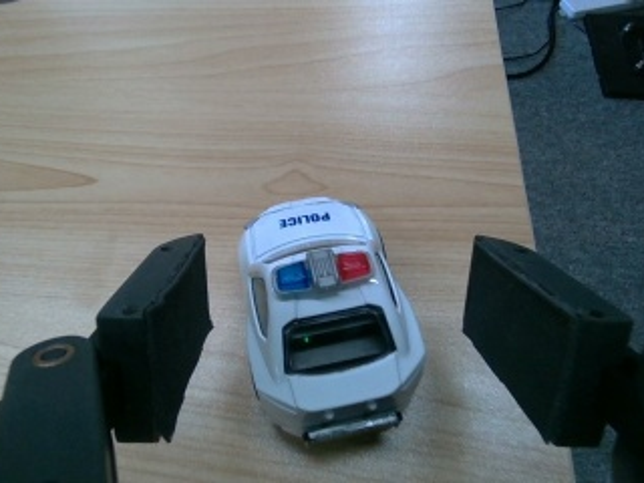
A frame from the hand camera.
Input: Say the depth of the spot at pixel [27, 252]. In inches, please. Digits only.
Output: 5.5
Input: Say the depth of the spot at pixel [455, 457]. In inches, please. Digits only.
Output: 4.3
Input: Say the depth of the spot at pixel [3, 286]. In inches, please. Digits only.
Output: 5.3
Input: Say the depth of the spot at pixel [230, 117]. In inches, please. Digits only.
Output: 6.7
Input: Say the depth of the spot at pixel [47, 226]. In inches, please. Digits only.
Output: 5.7
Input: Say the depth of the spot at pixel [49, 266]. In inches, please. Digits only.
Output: 5.4
